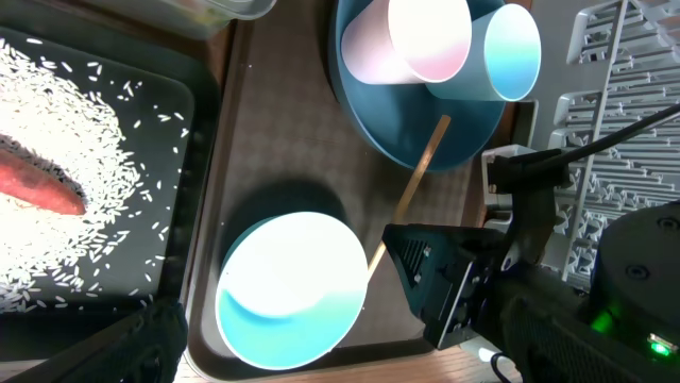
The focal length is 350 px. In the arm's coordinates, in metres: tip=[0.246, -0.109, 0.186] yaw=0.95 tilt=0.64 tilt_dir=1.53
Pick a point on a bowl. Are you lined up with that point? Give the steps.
Bowl: at (292, 287)
Where the gripper would land if lowered vertically: (207, 210)
Gap right in the picture ~ 0.067 m
Gap up in the picture ~ -0.074 m
Picture right, in the arm's axes = (cos(yaw), sin(yaw)) = (cos(0.95), sin(0.95)) = (0.582, 0.813)
Picture up, in the arm's axes = (-sin(yaw), cos(yaw)) = (-0.813, 0.582)
Move = gap right * picture right + gap up * picture up = 0.067 * (0.582, 0.813) + (-0.074) * (-0.813, 0.582) = (0.099, 0.011) m
New position = tip + move = (0.246, -0.109) + (0.099, 0.011) = (0.345, -0.098) m
Distance to move = sqrt(0.099**2 + 0.011**2) = 0.100 m
Lined up (within 0.02 m)? 0.100 >= 0.02, so no
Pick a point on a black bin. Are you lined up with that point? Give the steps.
Black bin: at (182, 214)
Where the gripper would land if lowered vertically: (207, 210)
Gap right in the picture ~ -0.017 m
Gap up in the picture ~ -0.002 m
Picture right, in the arm's axes = (cos(yaw), sin(yaw)) = (cos(0.95), sin(0.95)) = (0.582, 0.813)
Picture up, in the arm's axes = (-sin(yaw), cos(yaw)) = (-0.813, 0.582)
Move = gap right * picture right + gap up * picture up = -0.017 * (0.582, 0.813) + (-0.002) * (-0.813, 0.582) = (-0.008, -0.015) m
New position = tip + move = (0.246, -0.109) + (-0.008, -0.015) = (0.238, -0.124) m
Distance to move = sqrt((-0.008)**2 + (-0.015)**2) = 0.017 m
Lined up (within 0.02 m)? 0.017 < 0.02, so yes
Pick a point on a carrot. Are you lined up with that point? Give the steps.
Carrot: at (43, 185)
Where the gripper would land if lowered vertically: (207, 210)
Gap right in the picture ~ -0.090 m
Gap up in the picture ~ 0.023 m
Picture right, in the arm's axes = (cos(yaw), sin(yaw)) = (cos(0.95), sin(0.95)) = (0.582, 0.813)
Picture up, in the arm's axes = (-sin(yaw), cos(yaw)) = (-0.813, 0.582)
Move = gap right * picture right + gap up * picture up = -0.090 * (0.582, 0.813) + 0.023 * (-0.813, 0.582) = (-0.071, -0.060) m
New position = tip + move = (0.246, -0.109) + (-0.071, -0.060) = (0.175, -0.169) m
Distance to move = sqrt((-0.071)**2 + (-0.060)**2) = 0.093 m
Lined up (within 0.02 m)? 0.093 >= 0.02, so no
